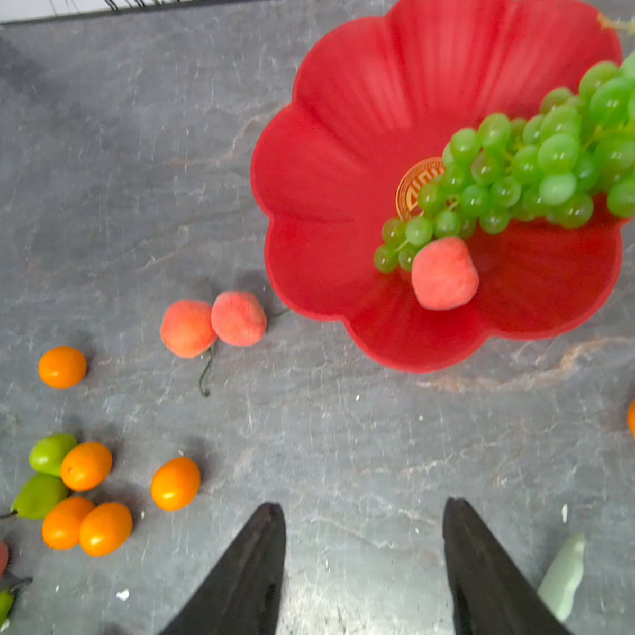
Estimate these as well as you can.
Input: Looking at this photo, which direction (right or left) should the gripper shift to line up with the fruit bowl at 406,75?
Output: right
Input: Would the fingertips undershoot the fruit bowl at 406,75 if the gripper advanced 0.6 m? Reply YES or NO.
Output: NO
